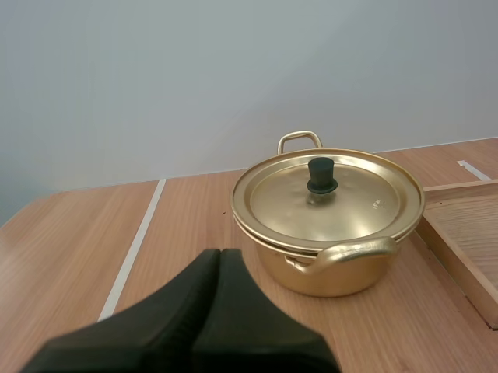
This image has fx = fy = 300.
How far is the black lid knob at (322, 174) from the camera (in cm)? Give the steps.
Physical span ≈ 3.4 cm
Edges: (322, 157), (322, 193)
Span in the image = 193 - 157 = 36 px
Distance from the camera = focal length * physical span / span in the image = 300 * 3.4 / 36 = 28.3 cm
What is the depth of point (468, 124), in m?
0.470
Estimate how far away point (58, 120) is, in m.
0.440
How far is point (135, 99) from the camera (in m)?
0.427
